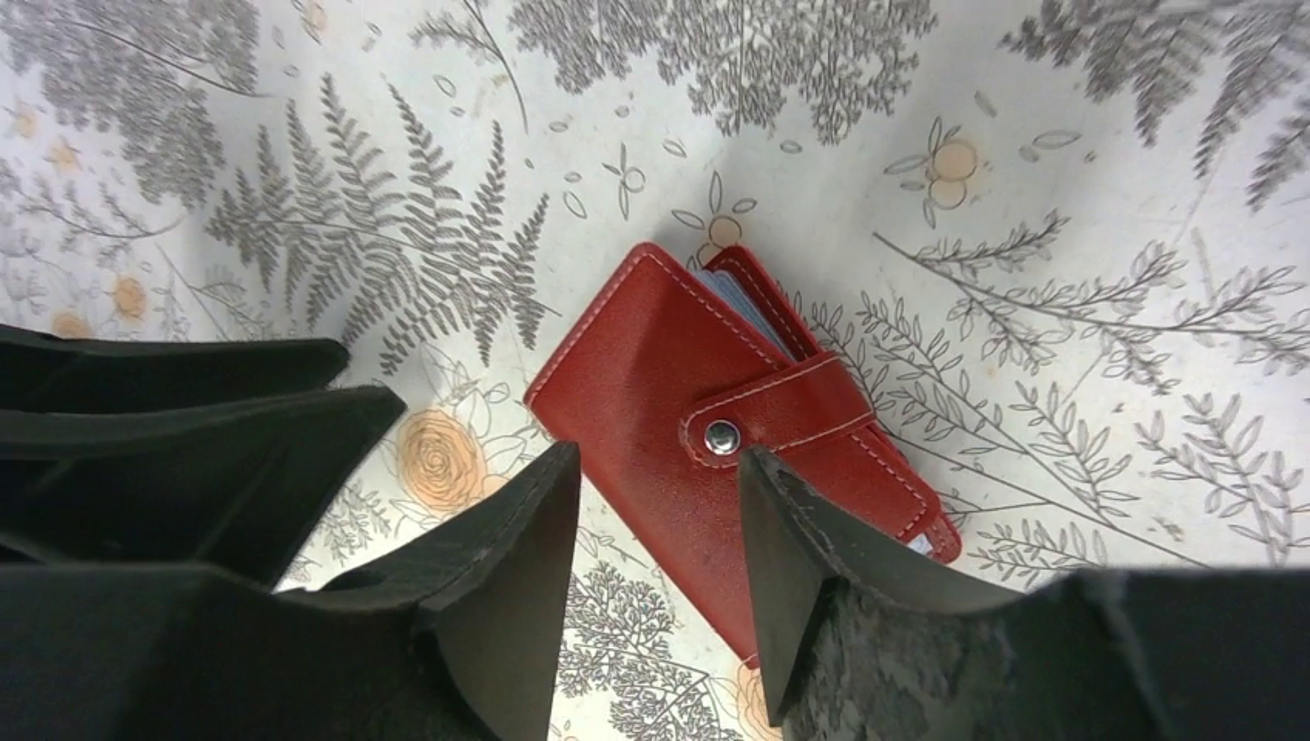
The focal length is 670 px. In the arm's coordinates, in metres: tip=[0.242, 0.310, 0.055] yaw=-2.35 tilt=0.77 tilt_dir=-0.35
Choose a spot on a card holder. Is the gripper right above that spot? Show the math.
Card holder: pixel (689, 374)
Spot straight below the gripper: (702, 426)
Error right in the picture ~ -0.005 m
Error up in the picture ~ 0.013 m
Picture right, in the arm's axes = (cos(yaw), sin(yaw)) = (cos(-2.35), sin(-2.35)) = (-0.703, -0.711)
Picture up, in the arm's axes = (-sin(yaw), cos(yaw)) = (0.711, -0.703)
Move = error right * picture right + error up * picture up = -0.005 * (-0.703, -0.711) + 0.013 * (0.711, -0.703) = (0.013, -0.006) m
Target = tip + move = (0.242, 0.310) + (0.013, -0.006) = (0.255, 0.304) m
Distance to move = sqrt(0.013**2 + (-0.006)**2) = 0.014 m
Lined up (within 0.02 m)? 0.014 < 0.02, so yes
